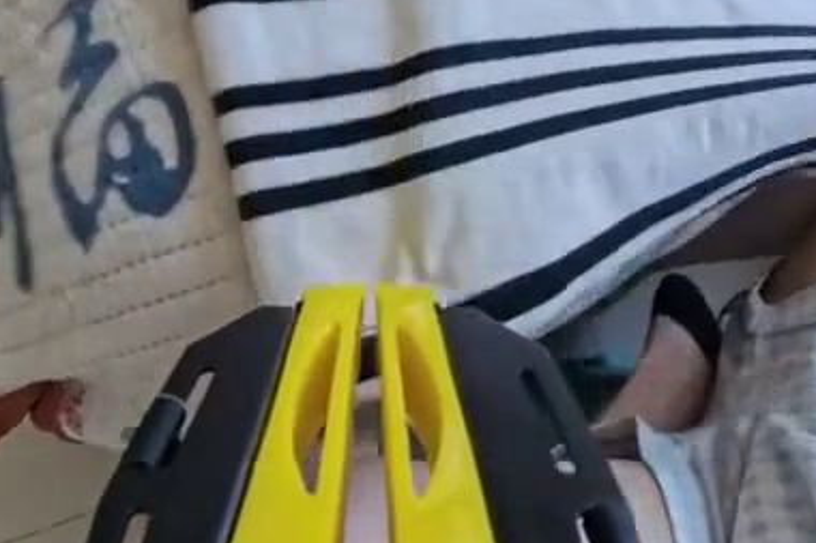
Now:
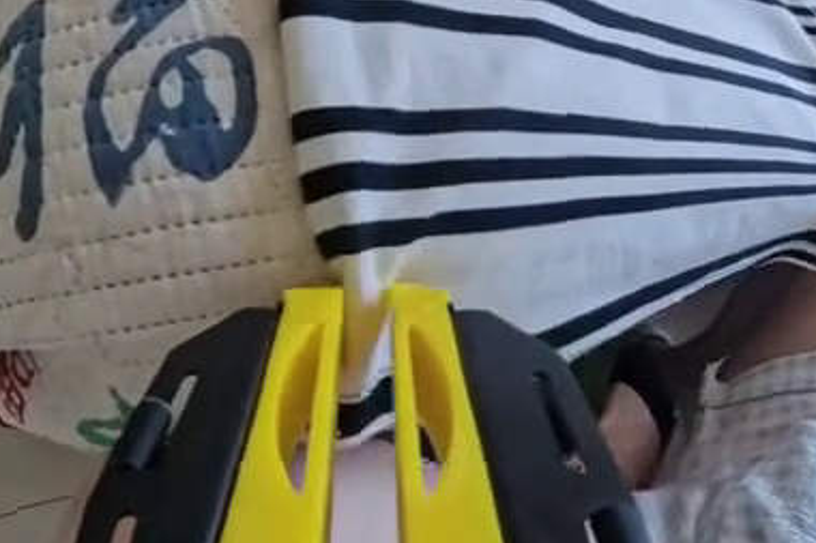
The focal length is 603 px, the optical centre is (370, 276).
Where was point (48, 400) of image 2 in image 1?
[97, 414]
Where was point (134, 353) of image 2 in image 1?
[132, 372]
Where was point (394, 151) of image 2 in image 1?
[328, 158]
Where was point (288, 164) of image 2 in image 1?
[227, 189]
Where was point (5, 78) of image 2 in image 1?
out of view
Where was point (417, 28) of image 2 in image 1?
moved
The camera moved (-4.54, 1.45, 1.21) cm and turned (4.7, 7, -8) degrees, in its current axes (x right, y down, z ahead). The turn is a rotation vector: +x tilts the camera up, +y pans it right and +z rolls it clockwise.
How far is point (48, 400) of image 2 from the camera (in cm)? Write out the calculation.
In image 1: (97, 414)
Lens distortion: too large to triangulate
Depth ≈ 29.0 cm
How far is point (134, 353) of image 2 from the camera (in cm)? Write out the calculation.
In image 1: (132, 372)
Lens distortion: too large to triangulate
Depth ≈ 20.0 cm
